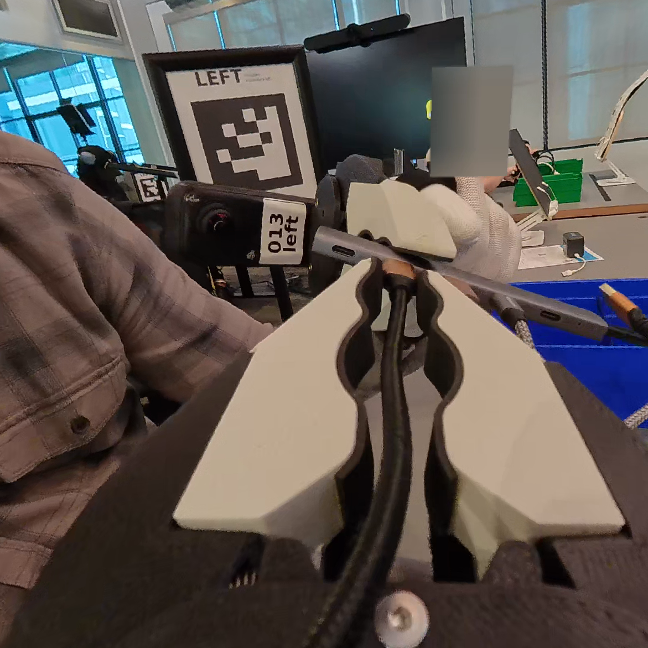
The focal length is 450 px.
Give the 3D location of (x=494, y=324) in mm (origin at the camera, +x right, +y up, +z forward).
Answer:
(41, 0, 99)

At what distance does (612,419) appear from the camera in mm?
73

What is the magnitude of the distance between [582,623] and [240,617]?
38 millimetres

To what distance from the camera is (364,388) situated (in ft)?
1.746

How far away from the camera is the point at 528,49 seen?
4.181m

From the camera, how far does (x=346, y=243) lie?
163mm

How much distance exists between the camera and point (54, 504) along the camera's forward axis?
0.373m

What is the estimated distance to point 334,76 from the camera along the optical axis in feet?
12.124

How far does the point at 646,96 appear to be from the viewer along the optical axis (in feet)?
12.575

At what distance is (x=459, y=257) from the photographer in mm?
203

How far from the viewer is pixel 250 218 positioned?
26.8 centimetres

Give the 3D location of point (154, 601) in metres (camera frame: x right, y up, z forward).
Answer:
(-0.019, -0.034, 0.060)

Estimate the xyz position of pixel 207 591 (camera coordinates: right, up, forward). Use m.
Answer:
(-0.013, -0.033, 0.059)
